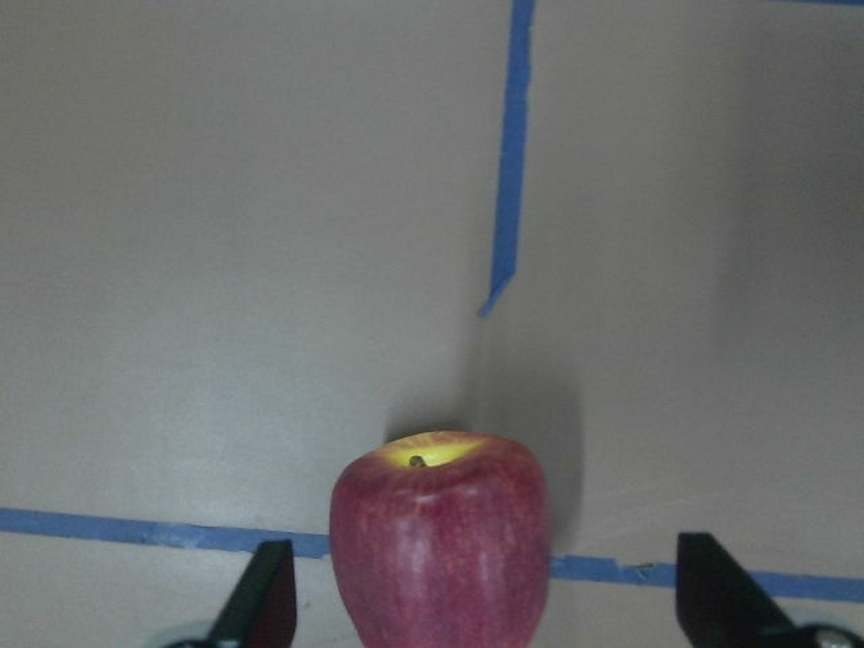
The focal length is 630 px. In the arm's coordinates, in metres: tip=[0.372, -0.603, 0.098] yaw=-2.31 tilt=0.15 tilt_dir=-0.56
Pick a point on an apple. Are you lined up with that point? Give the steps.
Apple: pixel (439, 513)
Spot straight below the gripper: (476, 513)
Error right in the image ≈ -0.011 m
Error up in the image ≈ 0.001 m
Image right, in the arm's axes = (cos(yaw), sin(yaw)) = (cos(-2.31), sin(-2.31)) = (-0.674, -0.739)
Image up, in the arm's axes = (-sin(yaw), cos(yaw)) = (0.739, -0.674)
Move = error right × image right + error up × image up = -0.011 × (-0.674, -0.739) + 0.001 × (0.739, -0.674) = (0.008, 0.007) m
Goal = tip + move = (0.372, -0.603) + (0.008, 0.007) = (0.380, -0.596) m
Distance to move = √(0.008² + 0.007²) = 0.011 m
Lined up (within 0.02 m)? 0.011 < 0.02, so yes
